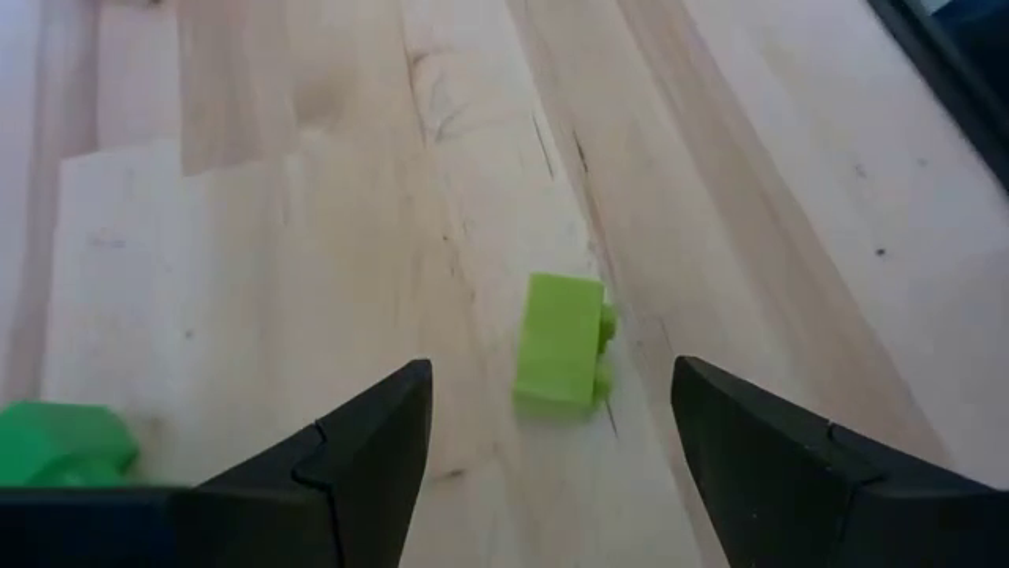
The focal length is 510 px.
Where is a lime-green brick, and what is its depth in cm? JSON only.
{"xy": [569, 322], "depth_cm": 12.7}
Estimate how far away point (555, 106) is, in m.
0.190
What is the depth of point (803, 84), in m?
0.190
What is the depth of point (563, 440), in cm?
14.7
